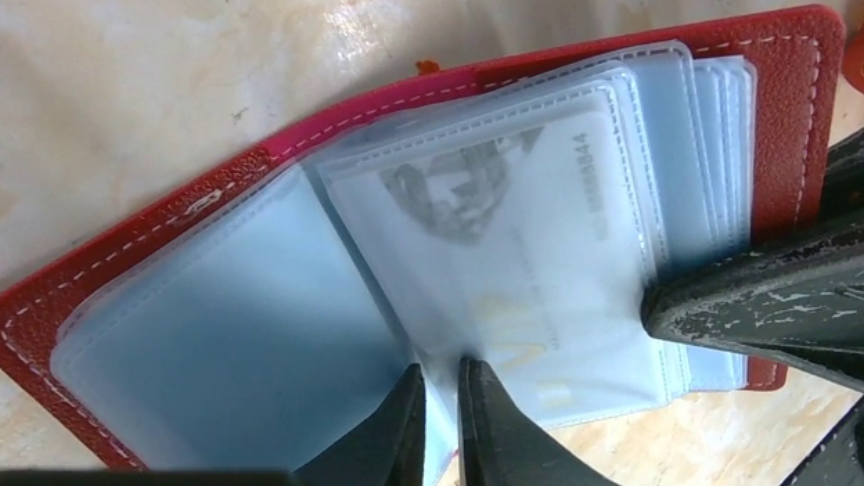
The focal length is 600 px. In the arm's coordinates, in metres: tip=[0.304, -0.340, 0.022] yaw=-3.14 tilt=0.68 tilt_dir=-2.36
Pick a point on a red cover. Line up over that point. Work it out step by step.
Red cover: at (789, 40)
Going straight down, the gripper lands at: (447, 375)
Error right in the image ≈ 0.034 m
Error up in the image ≈ 0.077 m
Image right, in the arm's axes = (cos(yaw), sin(yaw)) = (cos(-3.14), sin(-3.14)) = (-1.000, -0.002)
Image up, in the arm's axes = (-sin(yaw), cos(yaw)) = (0.002, -1.000)
Move = error right × image right + error up × image up = 0.034 × (-1.000, -0.002) + 0.077 × (0.002, -1.000) = (-0.034, -0.077) m
Goal = tip + move = (0.304, -0.340) + (-0.034, -0.077) = (0.270, -0.417) m
Length of the move = √((-0.034)² + (-0.077)²) = 0.084 m
Lined up already (within 0.02 m)? 0.084 ≥ 0.02, so no
